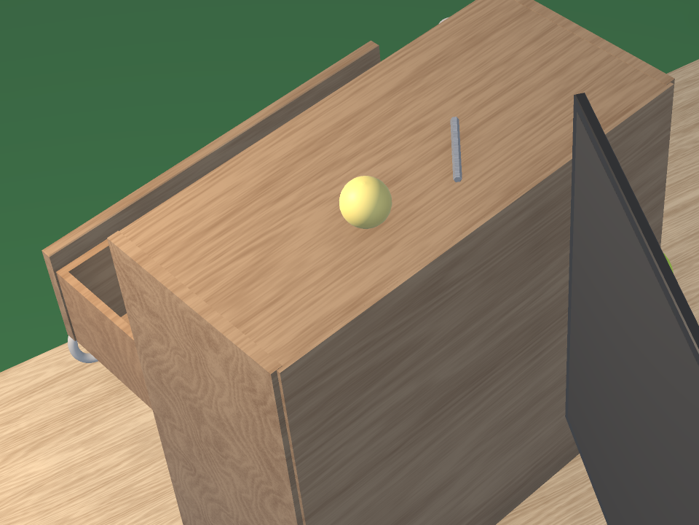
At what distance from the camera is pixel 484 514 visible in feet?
4.85

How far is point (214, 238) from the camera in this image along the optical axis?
1.23 m

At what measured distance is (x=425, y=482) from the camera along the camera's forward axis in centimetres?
136.6

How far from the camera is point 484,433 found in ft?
4.58

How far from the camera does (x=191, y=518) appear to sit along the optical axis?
58.25 inches

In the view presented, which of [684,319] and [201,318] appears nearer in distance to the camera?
[684,319]

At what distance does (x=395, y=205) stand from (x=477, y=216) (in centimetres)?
6.4

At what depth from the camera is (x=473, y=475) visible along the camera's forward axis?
1422mm

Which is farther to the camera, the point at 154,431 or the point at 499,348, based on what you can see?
the point at 154,431

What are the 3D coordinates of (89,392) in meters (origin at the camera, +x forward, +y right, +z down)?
(1.658, -0.267, 0.133)

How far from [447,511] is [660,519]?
312 millimetres

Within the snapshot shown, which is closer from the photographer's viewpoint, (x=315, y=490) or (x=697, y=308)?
(x=315, y=490)

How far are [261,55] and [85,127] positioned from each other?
414 millimetres

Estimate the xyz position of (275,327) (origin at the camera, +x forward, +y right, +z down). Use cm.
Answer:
(116.1, -5.3, 4.7)

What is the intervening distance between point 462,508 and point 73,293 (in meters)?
0.40

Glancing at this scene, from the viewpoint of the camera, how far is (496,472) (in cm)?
145.0

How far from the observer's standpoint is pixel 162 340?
4.163 feet
